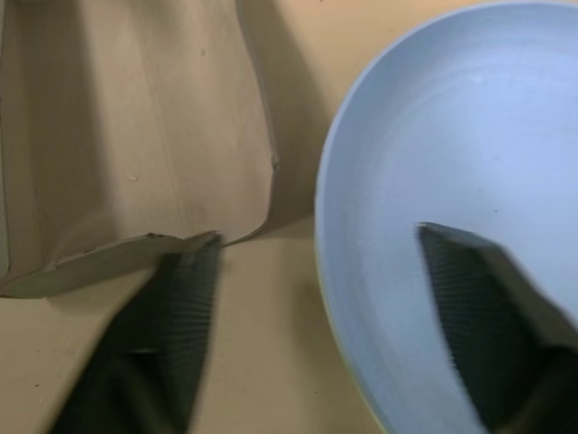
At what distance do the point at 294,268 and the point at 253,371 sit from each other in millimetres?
39

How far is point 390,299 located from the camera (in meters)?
0.125

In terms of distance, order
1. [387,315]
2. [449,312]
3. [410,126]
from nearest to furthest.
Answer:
[449,312], [387,315], [410,126]

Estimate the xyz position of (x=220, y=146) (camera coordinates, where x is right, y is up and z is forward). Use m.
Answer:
(-0.031, 0.032, 0.166)

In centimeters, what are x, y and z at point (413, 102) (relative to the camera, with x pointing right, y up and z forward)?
(5.2, 4.8, 15.4)

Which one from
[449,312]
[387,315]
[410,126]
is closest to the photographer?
[449,312]

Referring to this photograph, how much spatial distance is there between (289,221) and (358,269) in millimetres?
37

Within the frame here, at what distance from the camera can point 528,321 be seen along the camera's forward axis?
0.062 metres

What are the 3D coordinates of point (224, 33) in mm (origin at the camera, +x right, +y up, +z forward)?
(-33, 95, 189)

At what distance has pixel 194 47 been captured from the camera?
0.187 m

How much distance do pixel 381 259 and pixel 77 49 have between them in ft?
0.585

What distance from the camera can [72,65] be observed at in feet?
0.588

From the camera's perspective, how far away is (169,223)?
15.3cm

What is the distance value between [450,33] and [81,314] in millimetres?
183

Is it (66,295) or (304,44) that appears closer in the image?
(66,295)

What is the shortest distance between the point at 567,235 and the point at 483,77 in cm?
7.6

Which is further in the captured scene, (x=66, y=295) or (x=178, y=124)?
(x=178, y=124)

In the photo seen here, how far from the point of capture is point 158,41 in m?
0.188

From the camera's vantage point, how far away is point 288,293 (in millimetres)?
136

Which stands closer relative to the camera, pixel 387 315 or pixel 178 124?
pixel 387 315

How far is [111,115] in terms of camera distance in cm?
17.1

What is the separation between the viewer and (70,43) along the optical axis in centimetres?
18.3

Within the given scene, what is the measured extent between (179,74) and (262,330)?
13.0cm
